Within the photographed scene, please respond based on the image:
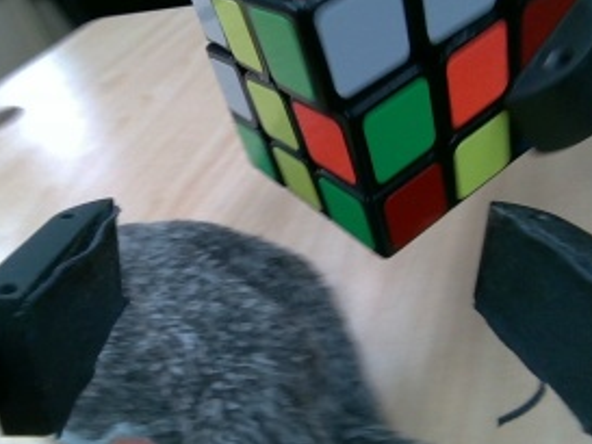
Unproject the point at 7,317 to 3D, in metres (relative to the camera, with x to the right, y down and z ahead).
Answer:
(-0.043, 0.014, 0.066)

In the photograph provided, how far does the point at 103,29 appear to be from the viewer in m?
0.560

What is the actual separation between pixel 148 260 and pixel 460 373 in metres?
0.106

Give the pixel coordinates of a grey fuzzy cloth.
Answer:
[226, 351]

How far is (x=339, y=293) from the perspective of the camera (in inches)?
7.56

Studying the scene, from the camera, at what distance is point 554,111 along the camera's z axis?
0.311ft

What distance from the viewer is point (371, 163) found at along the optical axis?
9.5cm

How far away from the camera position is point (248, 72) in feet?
0.345

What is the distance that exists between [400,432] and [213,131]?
0.735ft

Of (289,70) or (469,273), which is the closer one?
(289,70)

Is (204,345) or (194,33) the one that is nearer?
(204,345)

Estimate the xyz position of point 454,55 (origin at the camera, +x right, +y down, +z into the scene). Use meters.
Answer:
(0.030, -0.032, 0.092)

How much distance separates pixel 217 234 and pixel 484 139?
9.3cm

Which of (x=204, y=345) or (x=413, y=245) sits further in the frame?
(x=413, y=245)

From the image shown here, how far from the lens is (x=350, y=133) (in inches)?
3.50

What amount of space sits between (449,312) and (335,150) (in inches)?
4.11

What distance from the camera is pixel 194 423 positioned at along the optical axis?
102 millimetres

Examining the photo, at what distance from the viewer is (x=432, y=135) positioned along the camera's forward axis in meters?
0.099
